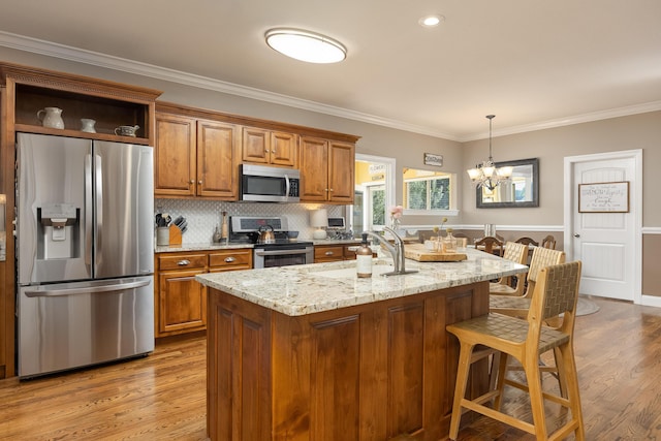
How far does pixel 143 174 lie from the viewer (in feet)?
10.8

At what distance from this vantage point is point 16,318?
292 cm

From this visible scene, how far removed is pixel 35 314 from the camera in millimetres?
2895

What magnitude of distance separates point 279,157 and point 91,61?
1.96m

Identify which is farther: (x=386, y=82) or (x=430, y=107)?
(x=430, y=107)

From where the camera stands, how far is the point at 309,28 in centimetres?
311

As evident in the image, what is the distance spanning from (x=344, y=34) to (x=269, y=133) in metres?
1.53

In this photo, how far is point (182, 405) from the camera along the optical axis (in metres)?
2.52

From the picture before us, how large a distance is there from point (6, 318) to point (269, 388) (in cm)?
250

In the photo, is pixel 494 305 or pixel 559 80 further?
pixel 559 80

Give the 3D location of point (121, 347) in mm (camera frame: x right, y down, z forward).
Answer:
(-1669, 1014, 3215)

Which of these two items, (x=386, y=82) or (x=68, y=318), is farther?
(x=386, y=82)

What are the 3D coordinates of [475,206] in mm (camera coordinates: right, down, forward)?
(2573, -256, 7145)

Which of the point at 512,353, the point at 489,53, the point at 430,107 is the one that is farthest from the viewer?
the point at 430,107

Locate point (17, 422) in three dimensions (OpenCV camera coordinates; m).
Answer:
(-1.79, 1.16, 2.30)

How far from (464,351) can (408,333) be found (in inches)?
13.6

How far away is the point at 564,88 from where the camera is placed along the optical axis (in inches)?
179

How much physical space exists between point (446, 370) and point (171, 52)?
11.1ft

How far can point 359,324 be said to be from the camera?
5.81ft

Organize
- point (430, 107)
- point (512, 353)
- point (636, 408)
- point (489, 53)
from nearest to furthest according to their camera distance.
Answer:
point (512, 353), point (636, 408), point (489, 53), point (430, 107)

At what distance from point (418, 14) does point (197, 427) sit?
305 cm

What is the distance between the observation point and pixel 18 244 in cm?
286

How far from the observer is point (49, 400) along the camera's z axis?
2604mm
